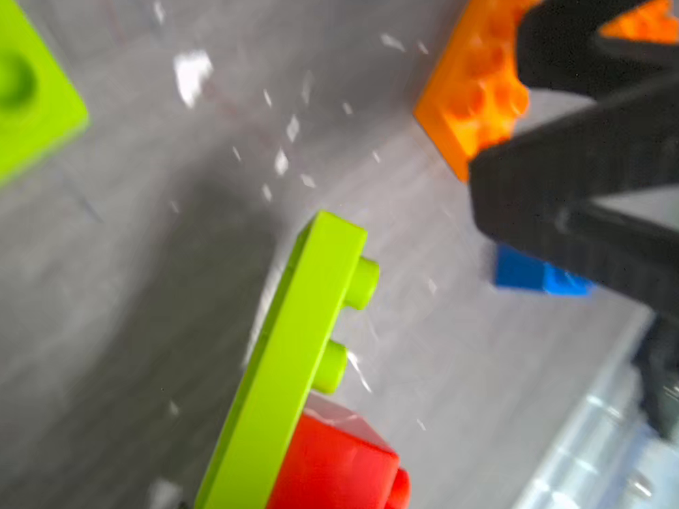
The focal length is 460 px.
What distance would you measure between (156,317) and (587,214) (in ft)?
0.267

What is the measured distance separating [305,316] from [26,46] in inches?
2.05

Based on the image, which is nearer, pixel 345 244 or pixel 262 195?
pixel 345 244

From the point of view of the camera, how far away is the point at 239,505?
0.065 meters

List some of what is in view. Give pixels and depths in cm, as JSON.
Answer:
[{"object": "lime green plate", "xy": [299, 356], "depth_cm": 7.3}]

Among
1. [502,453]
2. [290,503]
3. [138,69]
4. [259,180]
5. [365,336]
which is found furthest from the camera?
[502,453]

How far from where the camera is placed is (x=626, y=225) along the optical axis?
3.20 inches

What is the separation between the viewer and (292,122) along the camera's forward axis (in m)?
0.116

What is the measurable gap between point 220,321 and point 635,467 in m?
0.284

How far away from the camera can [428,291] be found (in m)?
0.155

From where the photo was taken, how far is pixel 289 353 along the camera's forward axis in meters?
0.073

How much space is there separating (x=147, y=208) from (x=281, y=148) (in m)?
0.037

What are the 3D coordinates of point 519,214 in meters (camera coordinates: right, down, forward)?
(0.029, -0.006, 0.083)

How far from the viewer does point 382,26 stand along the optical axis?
0.136 meters

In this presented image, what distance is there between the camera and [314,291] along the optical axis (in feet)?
0.250

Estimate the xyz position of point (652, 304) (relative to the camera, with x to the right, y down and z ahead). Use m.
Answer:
(0.050, 0.008, 0.083)

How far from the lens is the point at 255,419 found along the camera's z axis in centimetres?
6.9
